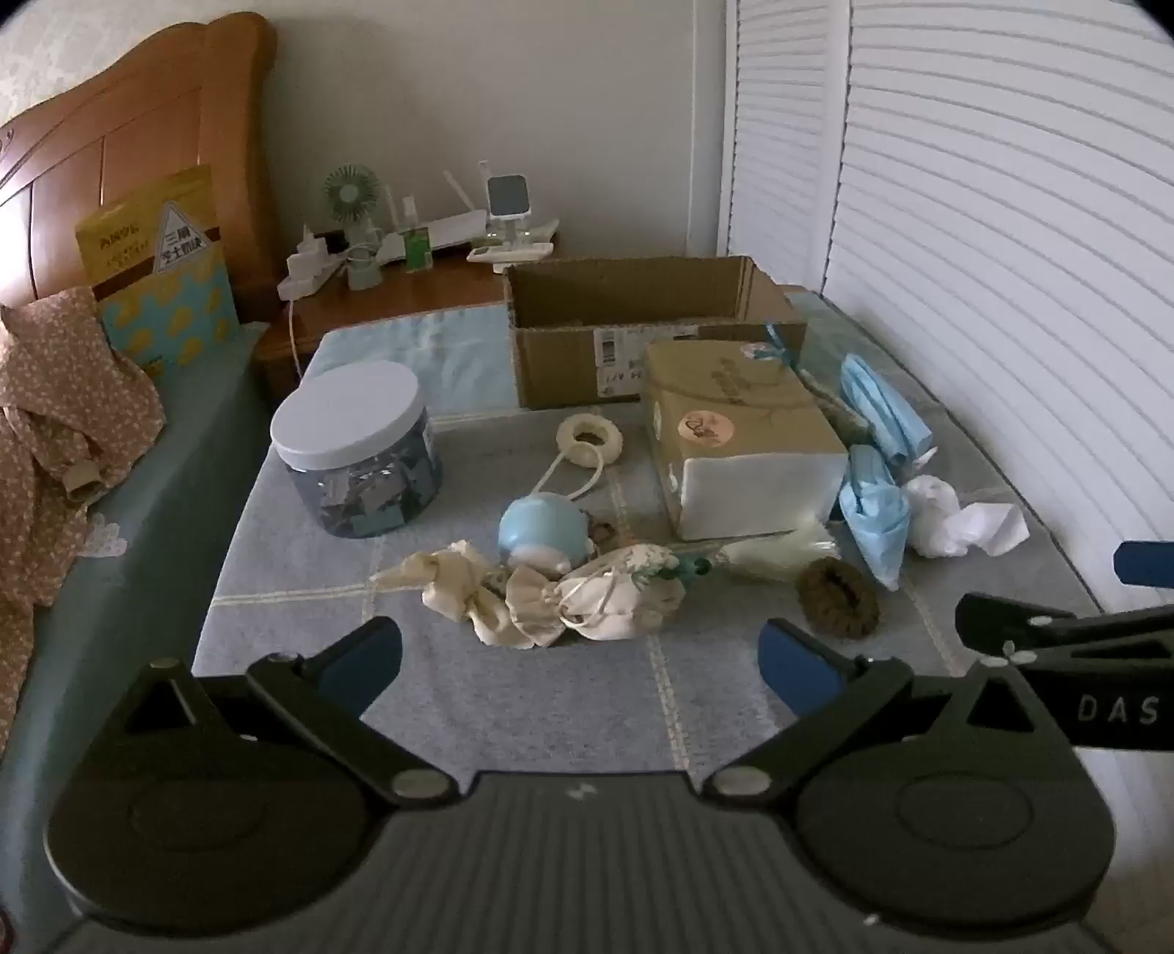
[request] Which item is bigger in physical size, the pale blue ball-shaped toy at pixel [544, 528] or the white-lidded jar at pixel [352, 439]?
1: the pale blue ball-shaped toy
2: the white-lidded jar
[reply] 2
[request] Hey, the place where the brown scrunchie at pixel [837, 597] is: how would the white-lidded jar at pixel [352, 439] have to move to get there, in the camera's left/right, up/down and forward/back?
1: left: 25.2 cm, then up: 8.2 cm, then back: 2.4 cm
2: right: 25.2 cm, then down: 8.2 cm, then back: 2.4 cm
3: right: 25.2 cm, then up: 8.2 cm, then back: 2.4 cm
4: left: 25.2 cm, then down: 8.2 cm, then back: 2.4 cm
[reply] 2
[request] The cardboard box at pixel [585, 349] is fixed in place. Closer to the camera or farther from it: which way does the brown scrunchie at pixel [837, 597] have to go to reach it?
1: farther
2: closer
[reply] 1
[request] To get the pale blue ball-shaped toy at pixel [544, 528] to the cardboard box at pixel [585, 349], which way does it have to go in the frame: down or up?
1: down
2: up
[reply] 2
